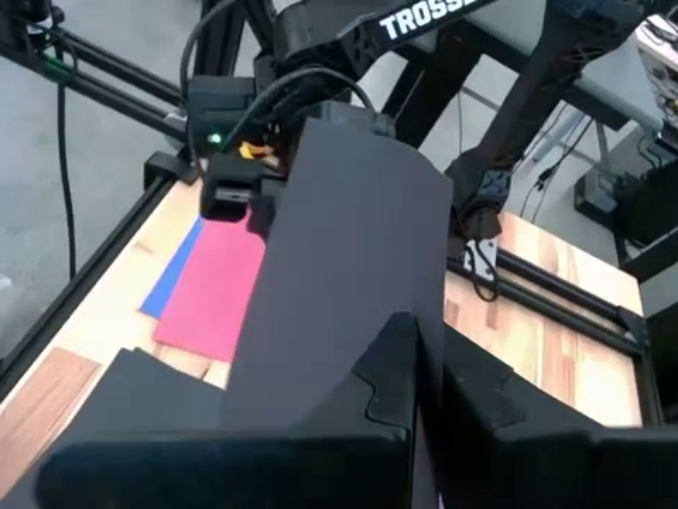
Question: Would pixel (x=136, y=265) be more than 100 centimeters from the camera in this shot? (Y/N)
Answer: N

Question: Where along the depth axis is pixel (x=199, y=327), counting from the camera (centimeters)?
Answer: 49.1 centimeters

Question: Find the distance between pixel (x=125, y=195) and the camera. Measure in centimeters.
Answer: 146.3 centimeters

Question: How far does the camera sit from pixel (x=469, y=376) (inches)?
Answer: 2.8 inches

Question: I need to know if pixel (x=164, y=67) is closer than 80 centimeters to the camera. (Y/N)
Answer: N

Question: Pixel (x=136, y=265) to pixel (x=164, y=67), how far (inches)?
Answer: 60.2 inches

